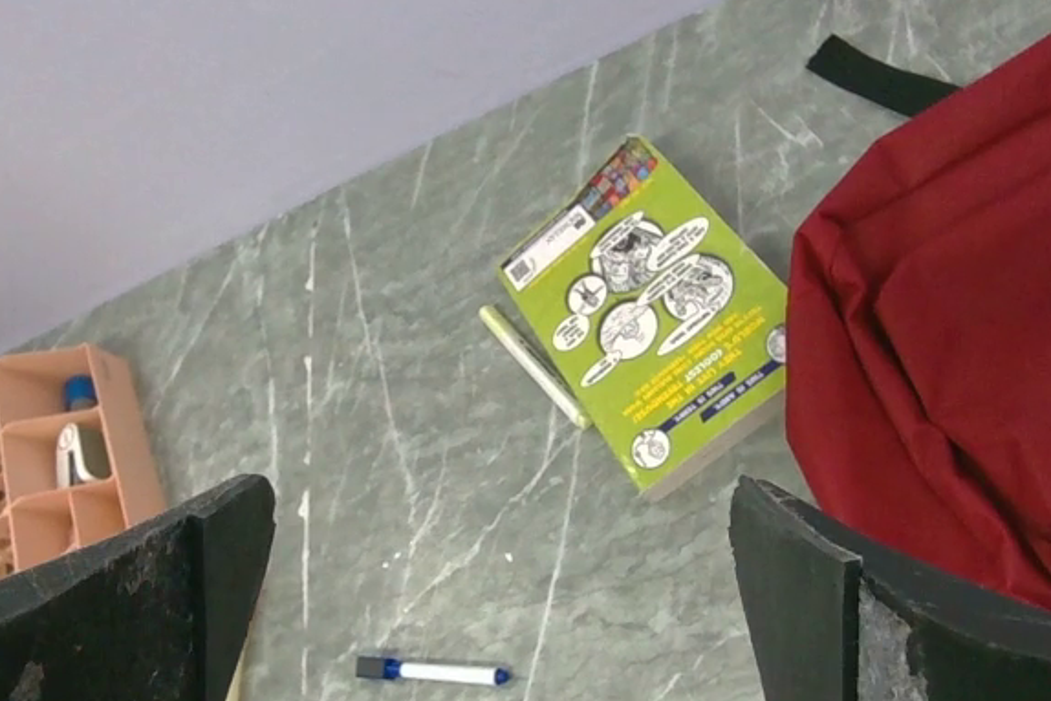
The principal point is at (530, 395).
Query: In centimeters, what is the displacement from the camera's optical center to the green booklet? Use the axes x right, y down, z forward.
Result: 7.0, -5.8, 46.9
